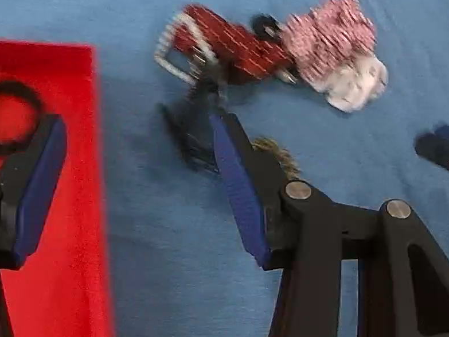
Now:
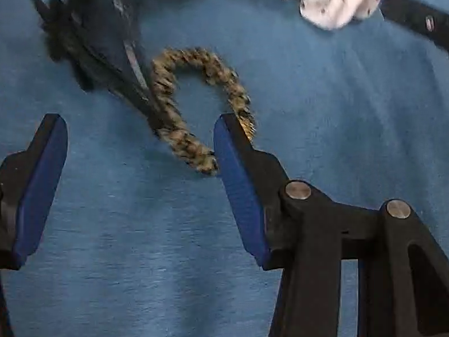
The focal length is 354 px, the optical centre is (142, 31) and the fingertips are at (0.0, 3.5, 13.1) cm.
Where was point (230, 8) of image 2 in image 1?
[279, 102]
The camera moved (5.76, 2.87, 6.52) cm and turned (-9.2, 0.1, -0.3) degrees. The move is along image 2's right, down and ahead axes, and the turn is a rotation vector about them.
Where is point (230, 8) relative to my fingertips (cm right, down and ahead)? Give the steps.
Match in image 1: (279, 102)
Lens distortion: too large to triangulate
Estimated depth ≈ 20.6 cm
Right of the camera ≈ 5.3 cm
Down from the camera ≈ -1.4 cm
Offset = (right, down, depth) − fingertips = (5.3, -1.4, 20.6) − (0.0, 3.5, 13.1) = (5.3, -4.9, 7.5) cm
Would closing now pinch that exact spot? no
